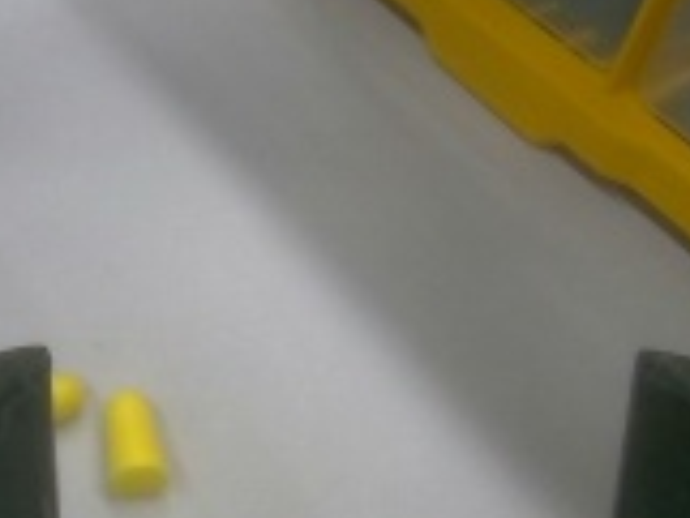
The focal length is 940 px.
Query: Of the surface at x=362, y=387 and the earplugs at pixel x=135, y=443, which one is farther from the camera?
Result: the surface at x=362, y=387
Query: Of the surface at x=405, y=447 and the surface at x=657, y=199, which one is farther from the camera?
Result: the surface at x=657, y=199
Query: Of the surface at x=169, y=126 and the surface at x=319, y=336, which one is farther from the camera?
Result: the surface at x=169, y=126
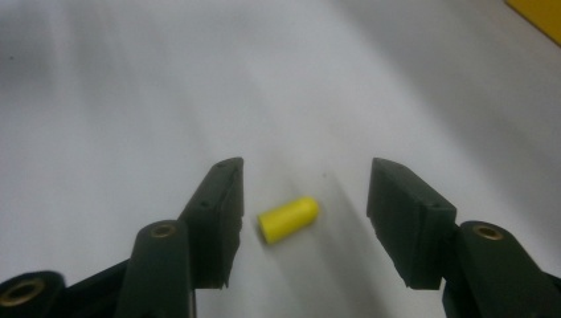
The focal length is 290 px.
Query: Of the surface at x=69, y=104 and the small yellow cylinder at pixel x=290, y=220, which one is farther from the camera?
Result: the surface at x=69, y=104
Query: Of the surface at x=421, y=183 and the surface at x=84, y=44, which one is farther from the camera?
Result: the surface at x=84, y=44
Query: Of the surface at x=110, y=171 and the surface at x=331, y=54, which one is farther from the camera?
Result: the surface at x=331, y=54
